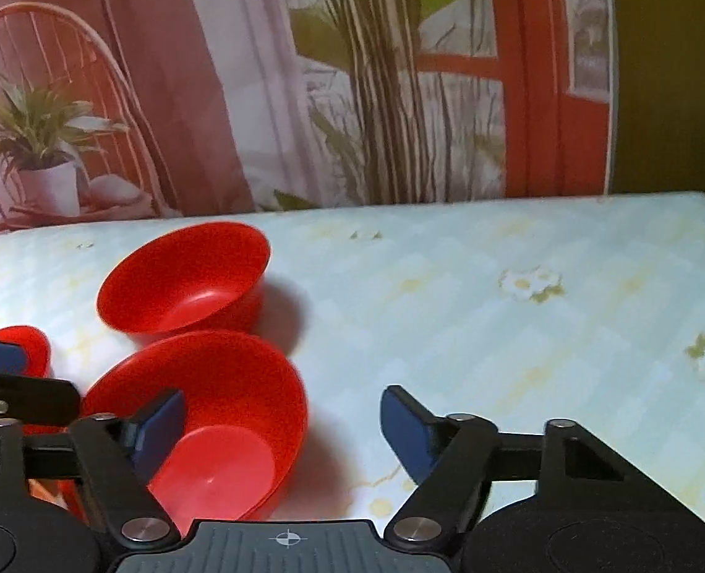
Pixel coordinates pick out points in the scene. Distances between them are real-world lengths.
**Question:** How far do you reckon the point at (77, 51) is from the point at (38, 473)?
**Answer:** 54.8 cm.

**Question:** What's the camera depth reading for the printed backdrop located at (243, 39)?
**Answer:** 40.0 cm.

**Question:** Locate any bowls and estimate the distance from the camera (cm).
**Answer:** (232, 446), 21.6 cm

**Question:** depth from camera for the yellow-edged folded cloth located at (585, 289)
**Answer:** I can't answer that: there isn't a yellow-edged folded cloth in the photo.

